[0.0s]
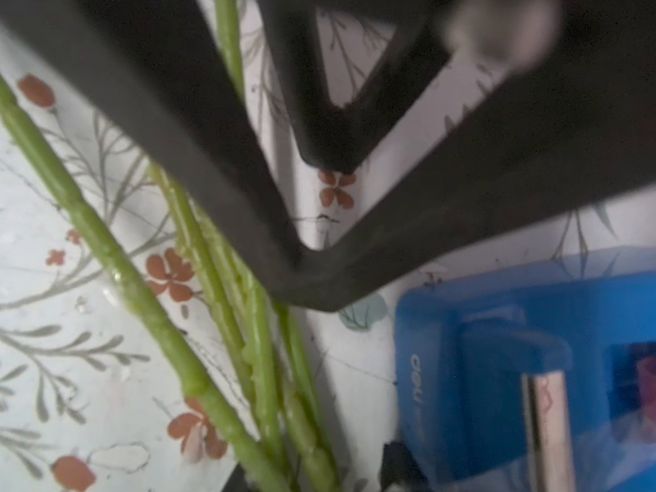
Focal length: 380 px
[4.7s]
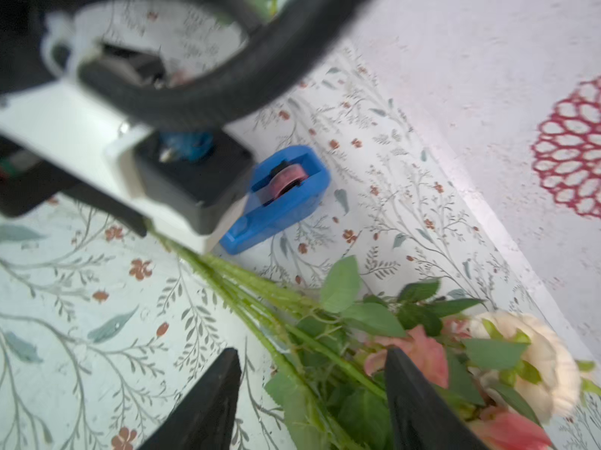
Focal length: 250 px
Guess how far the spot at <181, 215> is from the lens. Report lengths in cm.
9.9 centimeters

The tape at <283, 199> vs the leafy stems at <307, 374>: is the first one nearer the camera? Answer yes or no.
No

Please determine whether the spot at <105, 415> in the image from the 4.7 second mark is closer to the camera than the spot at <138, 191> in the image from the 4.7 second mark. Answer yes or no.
No

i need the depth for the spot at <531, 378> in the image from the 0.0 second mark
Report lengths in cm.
7.4 centimeters

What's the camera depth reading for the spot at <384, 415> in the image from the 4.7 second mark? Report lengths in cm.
15.6 centimeters

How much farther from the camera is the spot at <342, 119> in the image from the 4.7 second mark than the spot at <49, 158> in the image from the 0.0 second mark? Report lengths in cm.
28.3 centimeters

